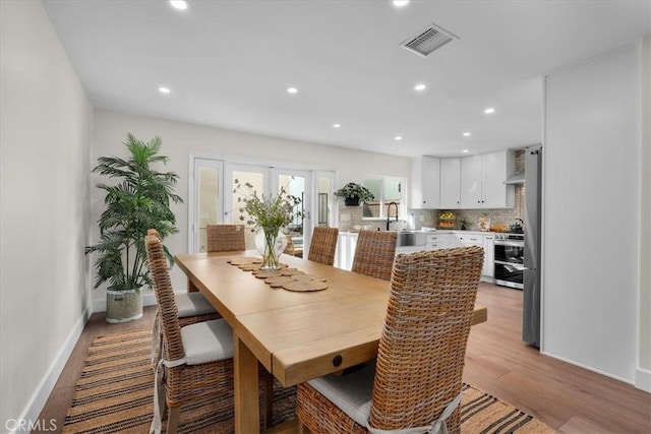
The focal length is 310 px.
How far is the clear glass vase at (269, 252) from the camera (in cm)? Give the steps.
Endpoints: (263, 230), (263, 269)
True span ≈ 27.1 cm
Span in pixels = 269 - 230 = 39 px
Depth = focal length × true span / span in pixels = 310 × 27.1 / 39 = 215.4 cm
